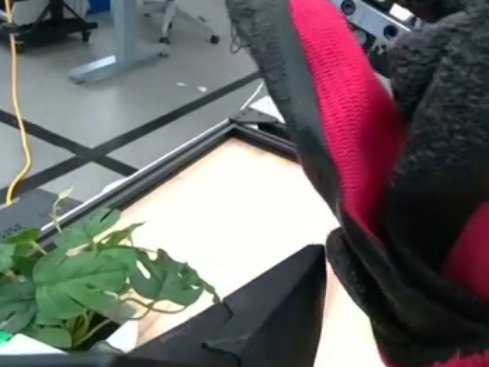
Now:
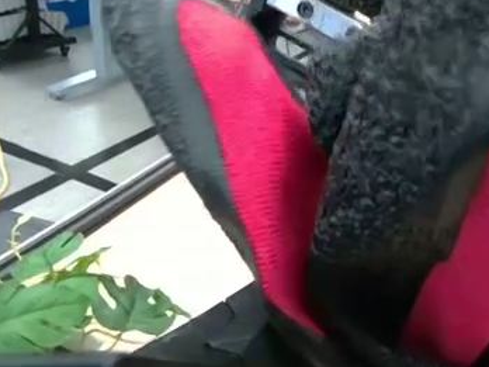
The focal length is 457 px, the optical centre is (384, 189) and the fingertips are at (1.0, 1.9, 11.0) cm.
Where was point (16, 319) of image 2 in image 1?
[65, 283]
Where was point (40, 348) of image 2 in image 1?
[86, 309]
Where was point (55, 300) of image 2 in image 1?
[100, 266]
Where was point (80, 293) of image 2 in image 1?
[121, 262]
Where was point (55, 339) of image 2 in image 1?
[100, 302]
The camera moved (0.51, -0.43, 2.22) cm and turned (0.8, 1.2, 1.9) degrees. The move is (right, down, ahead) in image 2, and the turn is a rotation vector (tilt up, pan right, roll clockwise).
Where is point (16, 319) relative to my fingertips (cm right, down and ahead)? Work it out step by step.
In image 1: (65, 283)
Lens distortion: small
Without the rotation = (65, 283) rotated by (-0.8, -1.2, -1.9) degrees = (53, 302)
Disparity in x = 53 - 16 = 37 px
Pixels from centre = 53 - 384 = -331 px
Depth = (focal length * move right - pixels from centre * move ahead) / disparity = (457 * 0.51 - (-331) * 2.22) / 37 = (233.07 - (-734.82)) / 37 = 967.89 / 37 = 26.2 cm
Right of the camera: about -21.4 cm
Down from the camera: about 7.6 cm
Offset = (right, down, depth) - fingertips = (-21.4, 7.6, 26.2) - (1.0, 1.9, 11.0) = (-22.4, 5.7, 15.2) cm
Between the fingers? no
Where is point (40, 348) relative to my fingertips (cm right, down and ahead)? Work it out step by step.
In image 1: (86, 309)
Lens distortion: small
Without the rotation = (86, 309) rotated by (-0.8, -1.2, -1.9) degrees = (75, 328)
Disparity in x = 75 - 40 = 35 px
Pixels from centre = 75 - 384 = -309 px
Depth = (focal length * move right - pixels from centre * move ahead) / disparity = (457 * 0.51 - (-309) * 2.22) / 35 = (233.07 - (-685.98)) / 35 = 919.05 / 35 = 26.3 cm
Right of the camera: about -20.1 cm
Down from the camera: about 9.3 cm
Offset = (right, down, depth) - fingertips = (-20.1, 9.3, 26.3) - (1.0, 1.9, 11.0) = (-21.1, 7.4, 15.3) cm
Between the fingers? no
